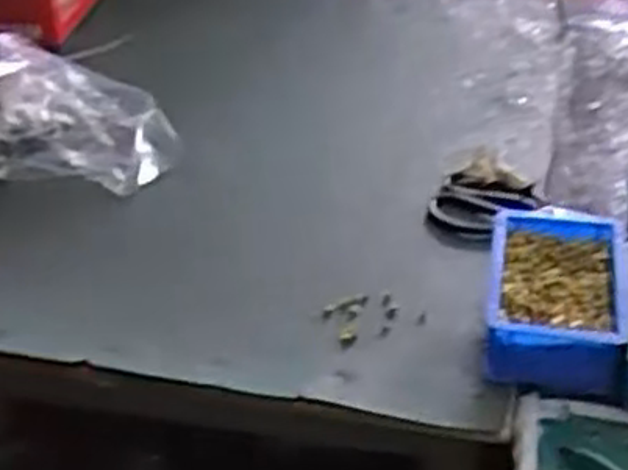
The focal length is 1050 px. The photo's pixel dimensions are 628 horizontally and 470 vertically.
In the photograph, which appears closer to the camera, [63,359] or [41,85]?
[63,359]

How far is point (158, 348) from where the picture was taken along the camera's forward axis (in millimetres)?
796

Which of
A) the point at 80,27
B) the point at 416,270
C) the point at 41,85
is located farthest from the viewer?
the point at 80,27

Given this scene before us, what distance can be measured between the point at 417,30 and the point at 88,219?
52.2 centimetres

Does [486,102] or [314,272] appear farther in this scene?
[486,102]

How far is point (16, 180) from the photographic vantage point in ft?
3.138

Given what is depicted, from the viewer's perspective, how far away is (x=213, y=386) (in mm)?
752

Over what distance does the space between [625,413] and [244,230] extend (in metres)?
0.375

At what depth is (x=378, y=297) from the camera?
83.0cm

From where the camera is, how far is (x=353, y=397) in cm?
74.0

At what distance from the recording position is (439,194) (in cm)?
95.6

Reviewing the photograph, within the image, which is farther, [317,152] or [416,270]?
[317,152]

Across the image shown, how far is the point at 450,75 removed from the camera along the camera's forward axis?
118.8 centimetres

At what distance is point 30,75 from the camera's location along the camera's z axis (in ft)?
3.238

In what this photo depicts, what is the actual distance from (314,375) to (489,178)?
1.028ft

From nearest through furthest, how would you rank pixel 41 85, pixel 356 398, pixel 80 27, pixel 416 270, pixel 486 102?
pixel 356 398
pixel 416 270
pixel 41 85
pixel 486 102
pixel 80 27

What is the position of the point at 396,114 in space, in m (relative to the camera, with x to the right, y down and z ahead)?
(0.086, -0.126, 1.098)

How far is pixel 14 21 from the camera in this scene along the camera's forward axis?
115.3 cm

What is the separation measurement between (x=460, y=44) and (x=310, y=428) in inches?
25.30

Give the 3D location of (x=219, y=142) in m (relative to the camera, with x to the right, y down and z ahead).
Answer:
(-0.095, -0.092, 1.058)

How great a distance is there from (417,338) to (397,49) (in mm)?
524

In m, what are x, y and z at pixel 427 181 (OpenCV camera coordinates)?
(0.104, -0.049, 0.968)

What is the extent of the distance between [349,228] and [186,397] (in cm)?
23.7
